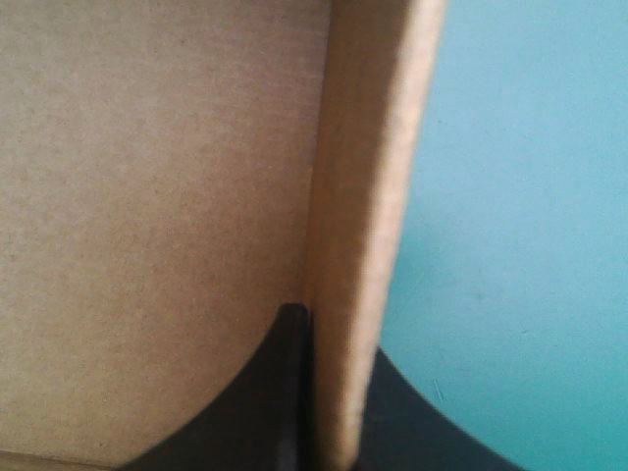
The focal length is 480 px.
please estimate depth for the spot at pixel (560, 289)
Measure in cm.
16.4 cm
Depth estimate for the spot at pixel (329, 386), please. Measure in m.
0.084 m
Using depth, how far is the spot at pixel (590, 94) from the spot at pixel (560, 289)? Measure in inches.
2.5 in
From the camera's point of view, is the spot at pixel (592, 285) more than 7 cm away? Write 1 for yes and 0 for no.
1
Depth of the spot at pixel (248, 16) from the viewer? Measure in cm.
13.7 cm
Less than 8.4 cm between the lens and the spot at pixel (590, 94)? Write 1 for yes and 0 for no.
0
